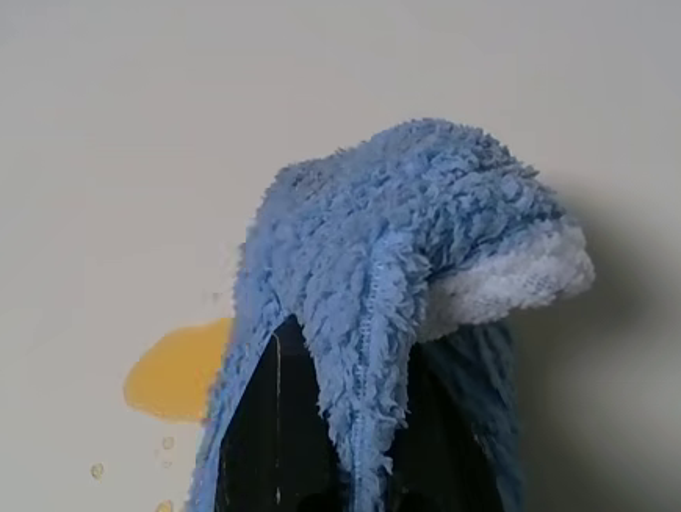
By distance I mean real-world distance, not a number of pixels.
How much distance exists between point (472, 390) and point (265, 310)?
0.042 meters

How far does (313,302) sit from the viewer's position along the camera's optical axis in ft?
0.332

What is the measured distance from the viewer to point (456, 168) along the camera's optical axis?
103 mm

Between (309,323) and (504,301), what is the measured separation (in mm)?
32

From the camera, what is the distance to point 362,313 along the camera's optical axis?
0.092m

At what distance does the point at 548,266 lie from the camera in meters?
0.101

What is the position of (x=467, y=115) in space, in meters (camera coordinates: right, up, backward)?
(0.037, 0.041, -0.186)

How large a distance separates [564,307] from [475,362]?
1.54 inches

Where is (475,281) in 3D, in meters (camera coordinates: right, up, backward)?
(0.022, -0.004, -0.103)

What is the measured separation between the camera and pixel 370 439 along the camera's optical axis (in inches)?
3.18

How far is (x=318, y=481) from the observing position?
0.077 metres

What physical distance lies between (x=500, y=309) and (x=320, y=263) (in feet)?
0.101

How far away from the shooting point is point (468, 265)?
0.337ft

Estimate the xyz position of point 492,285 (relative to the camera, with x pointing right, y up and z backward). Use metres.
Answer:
(0.024, -0.005, -0.102)

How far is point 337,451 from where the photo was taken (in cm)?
8.3

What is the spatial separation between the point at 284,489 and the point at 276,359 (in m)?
0.028

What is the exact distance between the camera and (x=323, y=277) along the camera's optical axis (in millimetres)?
102
